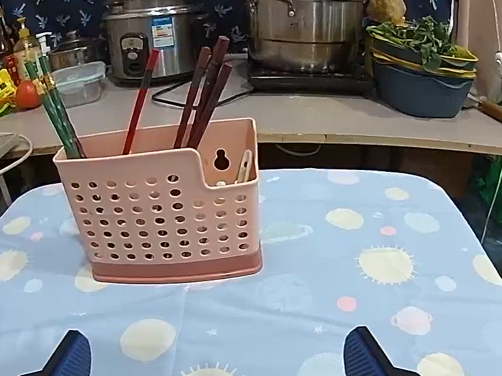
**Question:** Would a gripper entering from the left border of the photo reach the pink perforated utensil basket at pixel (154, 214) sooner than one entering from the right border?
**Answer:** Yes

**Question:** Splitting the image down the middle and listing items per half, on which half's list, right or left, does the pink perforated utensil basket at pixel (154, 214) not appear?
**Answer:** Right

